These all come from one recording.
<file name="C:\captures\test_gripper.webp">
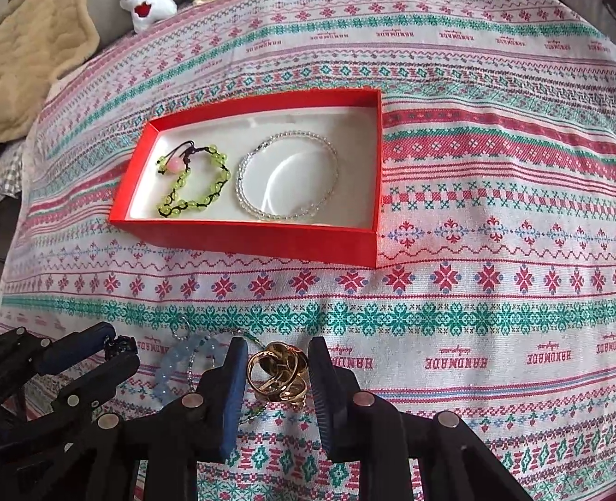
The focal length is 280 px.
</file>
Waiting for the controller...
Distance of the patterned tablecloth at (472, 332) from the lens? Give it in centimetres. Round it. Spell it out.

fifteen centimetres

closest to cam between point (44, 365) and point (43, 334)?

point (44, 365)

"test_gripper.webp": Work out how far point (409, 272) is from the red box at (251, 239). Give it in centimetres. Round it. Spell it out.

ten centimetres

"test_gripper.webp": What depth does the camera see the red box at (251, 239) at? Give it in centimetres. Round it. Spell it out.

sixteen centimetres

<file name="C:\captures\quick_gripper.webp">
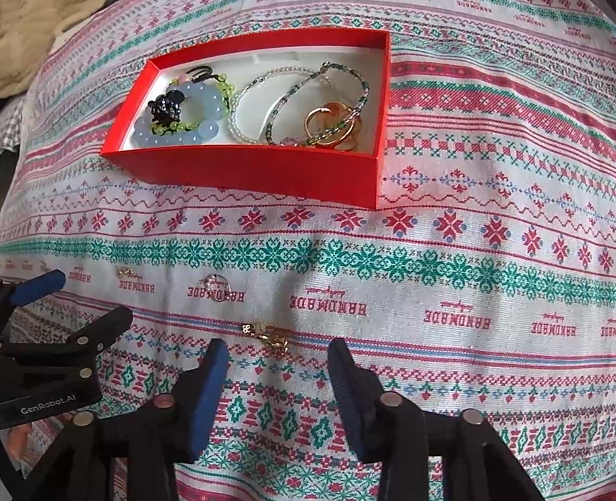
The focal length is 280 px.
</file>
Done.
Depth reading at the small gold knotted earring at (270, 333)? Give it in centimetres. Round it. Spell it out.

sixteen centimetres

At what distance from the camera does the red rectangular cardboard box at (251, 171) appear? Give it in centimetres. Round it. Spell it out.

fifteen centimetres

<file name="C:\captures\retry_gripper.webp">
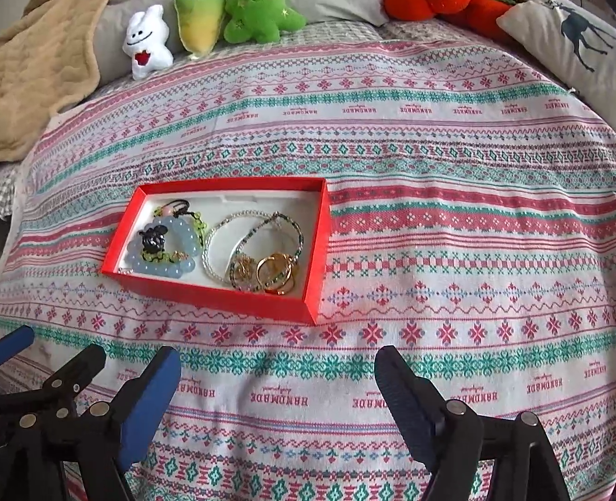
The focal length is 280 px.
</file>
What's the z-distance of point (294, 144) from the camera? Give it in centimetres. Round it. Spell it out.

thirty centimetres

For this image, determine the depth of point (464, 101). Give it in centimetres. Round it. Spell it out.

thirty centimetres

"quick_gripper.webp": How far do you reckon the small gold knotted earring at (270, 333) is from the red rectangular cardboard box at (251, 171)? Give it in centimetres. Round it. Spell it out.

nine centimetres

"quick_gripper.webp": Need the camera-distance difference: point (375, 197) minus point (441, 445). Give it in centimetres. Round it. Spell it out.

nine centimetres

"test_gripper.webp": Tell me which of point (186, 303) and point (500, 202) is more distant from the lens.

point (186, 303)

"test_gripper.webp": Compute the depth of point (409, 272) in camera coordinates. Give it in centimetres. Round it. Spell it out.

sixteen centimetres

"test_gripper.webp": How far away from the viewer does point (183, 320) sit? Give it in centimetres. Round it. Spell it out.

nineteen centimetres

